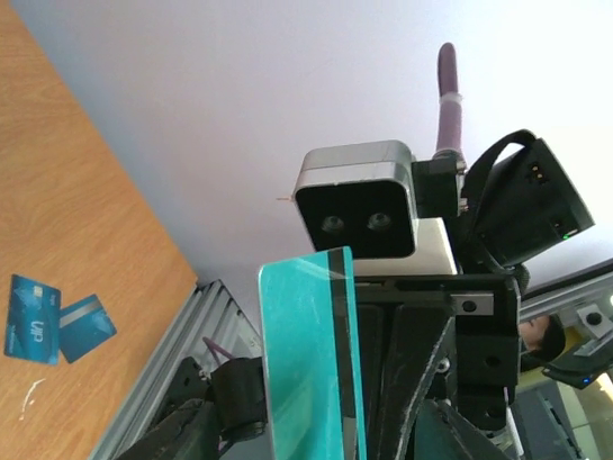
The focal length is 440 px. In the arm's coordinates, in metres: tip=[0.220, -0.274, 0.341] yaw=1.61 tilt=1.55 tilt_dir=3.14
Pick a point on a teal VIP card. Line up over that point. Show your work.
Teal VIP card: pixel (308, 306)
Going straight down, the gripper lands at: (316, 422)
Gap right in the image ≈ -0.021 m
Gap up in the image ≈ 0.012 m
Image right, in the arm's axes = (cos(yaw), sin(yaw)) = (cos(1.61), sin(1.61)) = (-0.039, 0.999)
Image up, in the arm's axes = (-sin(yaw), cos(yaw)) = (-0.999, -0.039)
Move = gap right × image right + gap up × image up = -0.021 × (-0.039, 0.999) + 0.012 × (-0.999, -0.039) = (-0.011, -0.021) m
New position = tip + move = (0.220, -0.274) + (-0.011, -0.021) = (0.209, -0.295) m
Distance to move = √((-0.011)² + (-0.021)²) = 0.024 m
Lined up already (within 0.02 m)? 0.024 ≥ 0.02, so no
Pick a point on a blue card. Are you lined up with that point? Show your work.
Blue card: pixel (33, 314)
Going straight down, the gripper lands at: (316, 422)
Gap right in the image ≈ 0.015 m (measured parallel to the ground, though from here the point appears left of the landing spot)
Gap up in the image ≈ 0.284 m
Image right, in the arm's axes = (cos(yaw), sin(yaw)) = (cos(1.61), sin(1.61)) = (-0.039, 0.999)
Image up, in the arm's axes = (-sin(yaw), cos(yaw)) = (-0.999, -0.039)
Move = gap right × image right + gap up × image up = 0.015 × (-0.039, 0.999) + 0.284 × (-0.999, -0.039) = (-0.284, 0.004) m
New position = tip + move = (0.220, -0.274) + (-0.284, 0.004) = (-0.064, -0.270) m
Distance to move = √((-0.284)² + 0.004²) = 0.284 m
Lined up (within 0.02 m)? 0.284 ≥ 0.02, so no
